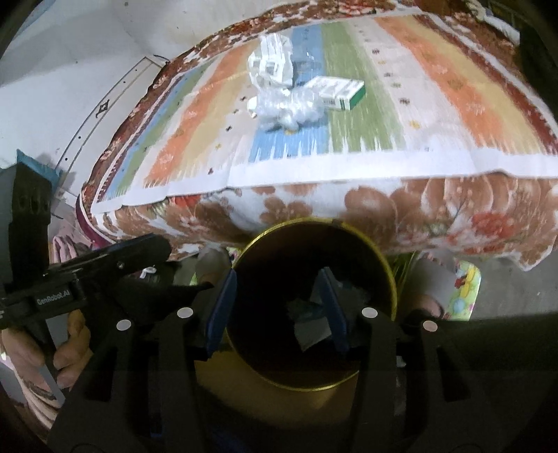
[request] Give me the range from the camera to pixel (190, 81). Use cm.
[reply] 75.5 cm
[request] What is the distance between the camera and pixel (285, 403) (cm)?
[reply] 22.6 cm
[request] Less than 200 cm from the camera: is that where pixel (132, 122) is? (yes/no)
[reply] yes
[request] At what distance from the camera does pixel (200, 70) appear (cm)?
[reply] 77.8 cm
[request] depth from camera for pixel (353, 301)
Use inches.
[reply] 3.4 in
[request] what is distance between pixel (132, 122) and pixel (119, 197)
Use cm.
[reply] 63.6 cm
